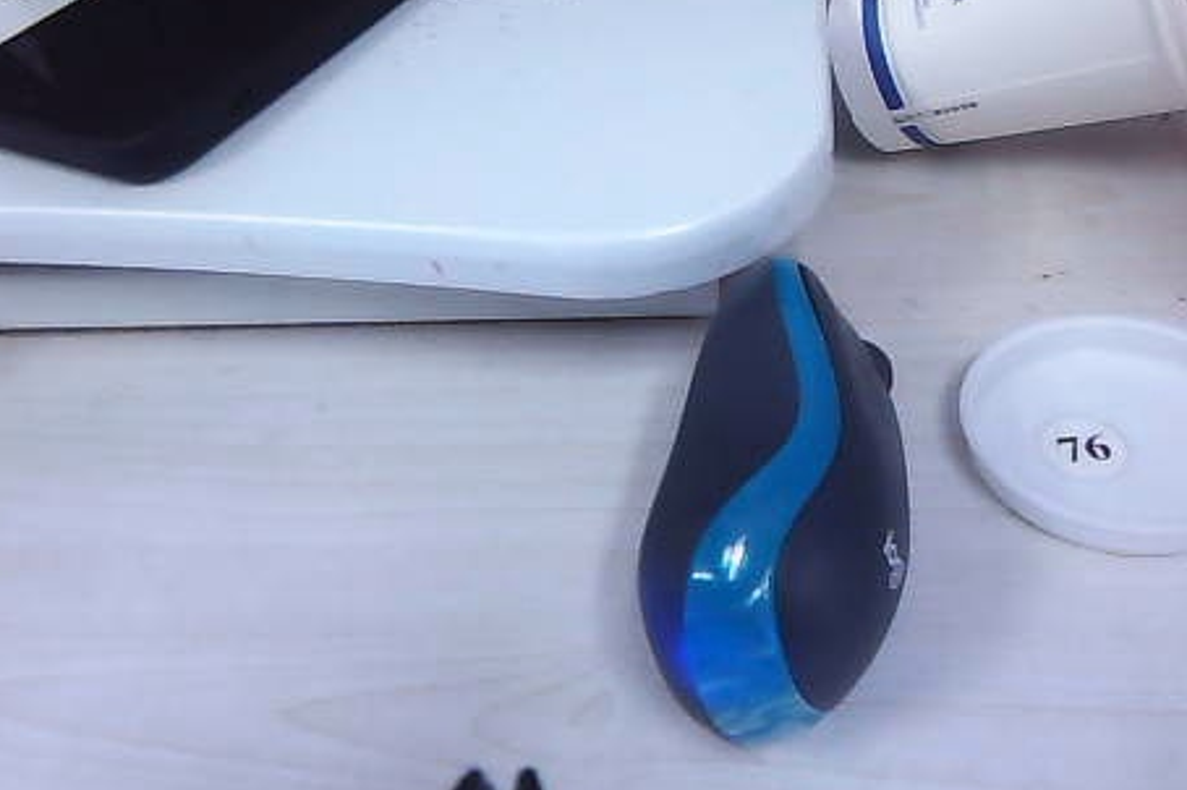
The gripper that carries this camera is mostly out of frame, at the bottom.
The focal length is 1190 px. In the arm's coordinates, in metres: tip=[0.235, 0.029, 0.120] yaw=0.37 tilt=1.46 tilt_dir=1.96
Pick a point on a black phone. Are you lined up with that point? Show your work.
Black phone: at (226, 14)
Going straight down, the gripper lands: below the picture
Gap right in the picture ≈ -0.110 m
Gap up in the picture ≈ 0.253 m
Picture right, in the arm's axes = (cos(yaw), sin(yaw)) = (cos(0.37), sin(0.37)) = (0.932, 0.362)
Picture up, in the arm's axes = (-sin(yaw), cos(yaw)) = (-0.362, 0.932)
Move = gap right × picture right + gap up × picture up = -0.110 × (0.932, 0.362) + 0.253 × (-0.362, 0.932) = (-0.194, 0.196) m
New position = tip + move = (0.235, 0.029) + (-0.194, 0.196) = (0.041, 0.225) m
Distance to move = √((-0.194)² + 0.196²) = 0.276 m
Lined up (within 0.02 m)? 0.276 ≥ 0.02, so no
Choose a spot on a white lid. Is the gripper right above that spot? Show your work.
White lid: at (1128, 435)
Going straight down, the gripper lands: below the picture
Gap right in the picture ≈ 0.107 m
Gap up in the picture ≈ 0.145 m
Picture right, in the arm's axes = (cos(yaw), sin(yaw)) = (cos(0.37), sin(0.37)) = (0.932, 0.362)
Picture up, in the arm's axes = (-sin(yaw), cos(yaw)) = (-0.362, 0.932)
Move = gap right × picture right + gap up × picture up = 0.107 × (0.932, 0.362) + 0.145 × (-0.362, 0.932) = (0.047, 0.174) m
New position = tip + move = (0.235, 0.029) + (0.047, 0.174) = (0.282, 0.203) m
Distance to move = √(0.047² + 0.174²) = 0.180 m
Lined up (within 0.02 m)? 0.180 ≥ 0.02, so no
